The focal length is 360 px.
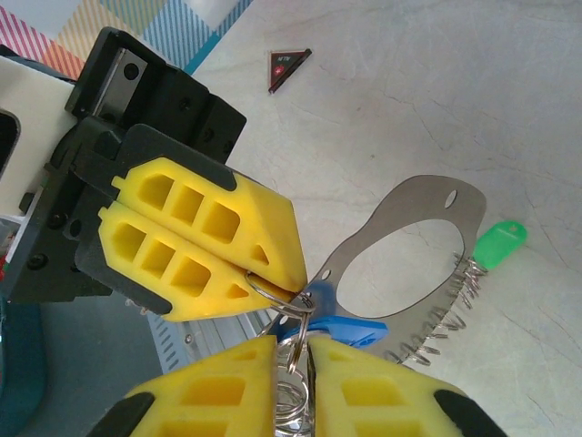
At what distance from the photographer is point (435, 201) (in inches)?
11.46

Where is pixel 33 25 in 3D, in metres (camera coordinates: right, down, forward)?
(-0.357, -0.274, 0.498)

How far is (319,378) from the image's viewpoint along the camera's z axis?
0.225 ft

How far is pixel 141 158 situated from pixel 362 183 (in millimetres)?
253

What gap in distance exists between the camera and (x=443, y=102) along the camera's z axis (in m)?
0.315

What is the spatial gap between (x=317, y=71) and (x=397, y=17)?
10.0cm

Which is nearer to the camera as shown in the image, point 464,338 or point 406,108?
point 464,338

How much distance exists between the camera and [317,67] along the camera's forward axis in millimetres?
421

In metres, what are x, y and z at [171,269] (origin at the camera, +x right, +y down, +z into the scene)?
(-0.036, 0.015, 0.110)

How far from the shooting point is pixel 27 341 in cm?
53.8

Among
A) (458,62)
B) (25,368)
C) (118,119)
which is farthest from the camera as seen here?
(25,368)

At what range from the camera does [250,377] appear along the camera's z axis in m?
0.069

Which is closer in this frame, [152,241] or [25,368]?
[152,241]

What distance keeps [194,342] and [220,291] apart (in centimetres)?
31.3

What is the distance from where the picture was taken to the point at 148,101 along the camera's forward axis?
0.144 m

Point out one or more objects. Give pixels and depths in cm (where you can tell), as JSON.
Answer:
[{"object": "blue key", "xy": [350, 330]}, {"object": "keyring", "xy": [308, 310]}, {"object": "green key", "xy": [498, 244], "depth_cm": 25.2}]

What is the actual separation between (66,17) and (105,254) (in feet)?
1.844

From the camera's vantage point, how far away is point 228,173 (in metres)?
0.105
